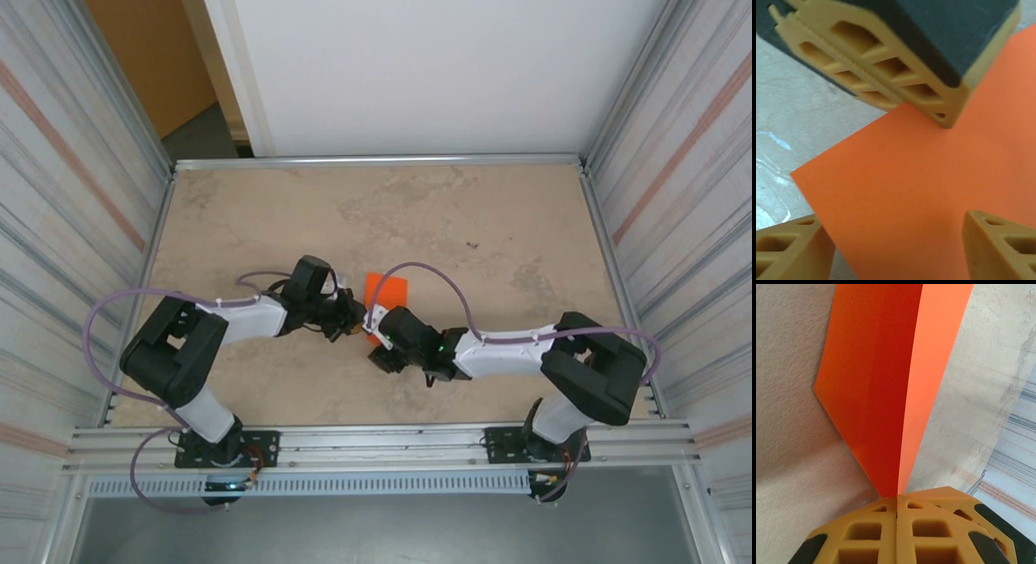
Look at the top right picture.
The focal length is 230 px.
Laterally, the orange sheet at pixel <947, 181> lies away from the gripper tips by two centimetres to the right.
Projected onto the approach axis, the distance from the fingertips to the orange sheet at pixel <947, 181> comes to one centimetre.
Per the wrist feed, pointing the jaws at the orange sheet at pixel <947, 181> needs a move up.
